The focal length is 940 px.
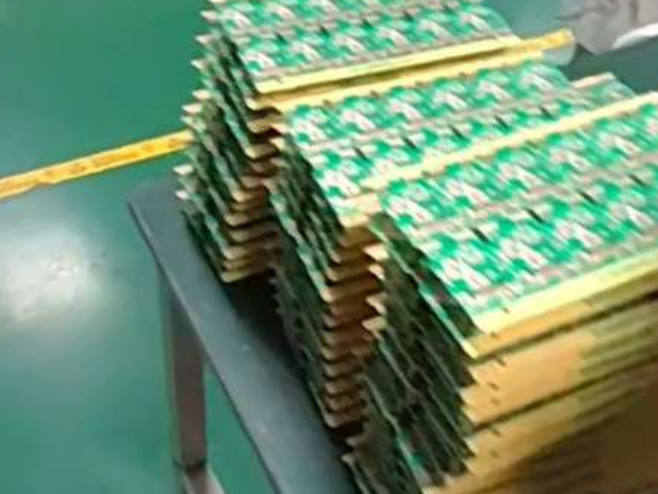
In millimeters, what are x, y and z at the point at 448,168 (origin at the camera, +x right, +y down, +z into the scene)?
(56, -37, 439)

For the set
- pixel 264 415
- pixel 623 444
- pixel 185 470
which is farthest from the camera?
pixel 185 470

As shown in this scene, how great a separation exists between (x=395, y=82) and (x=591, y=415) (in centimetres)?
21.6

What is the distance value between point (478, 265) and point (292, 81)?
0.686 ft

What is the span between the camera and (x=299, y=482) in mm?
606

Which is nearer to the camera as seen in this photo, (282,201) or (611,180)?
(611,180)

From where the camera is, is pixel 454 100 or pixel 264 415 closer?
pixel 454 100

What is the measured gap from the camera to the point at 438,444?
45.6cm

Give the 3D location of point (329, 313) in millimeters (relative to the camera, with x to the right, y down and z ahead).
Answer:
(0, 36, 530)

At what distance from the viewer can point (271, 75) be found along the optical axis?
55.3 centimetres

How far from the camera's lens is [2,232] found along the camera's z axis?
1.769 metres

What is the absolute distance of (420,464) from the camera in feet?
1.576

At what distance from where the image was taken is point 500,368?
40.3 centimetres

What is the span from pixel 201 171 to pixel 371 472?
238mm

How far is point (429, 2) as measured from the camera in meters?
0.617

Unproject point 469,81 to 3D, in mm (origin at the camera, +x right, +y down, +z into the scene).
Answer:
(84, -100, 560)

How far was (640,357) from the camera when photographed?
446 millimetres

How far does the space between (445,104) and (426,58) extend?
4.8cm

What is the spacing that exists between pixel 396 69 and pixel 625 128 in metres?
0.153

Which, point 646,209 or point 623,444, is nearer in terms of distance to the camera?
point 646,209

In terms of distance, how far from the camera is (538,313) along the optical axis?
1.254 feet

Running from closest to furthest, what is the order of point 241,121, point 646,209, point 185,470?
1. point 646,209
2. point 241,121
3. point 185,470

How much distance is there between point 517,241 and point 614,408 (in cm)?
11.5
